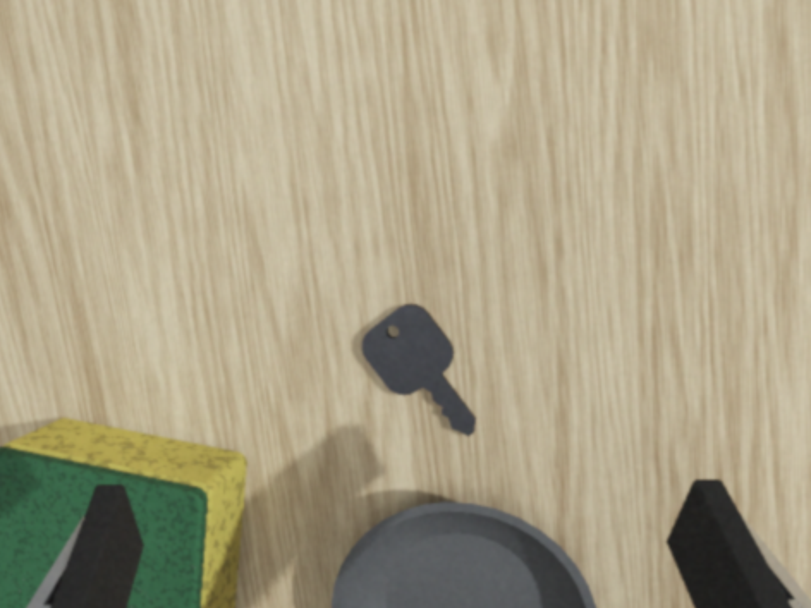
[request] Along the gripper's forward direction, how far do the fingertips have left to the sponge? Use m.
[reply] Something like 0.031 metres.
[request] Which direction and how far sideways to align the fingertips with the key? Use m.
[reply] That's 0.009 metres right.
[request] Relative to the gripper, is the point at (526, 208) on the left?
[reply] nope
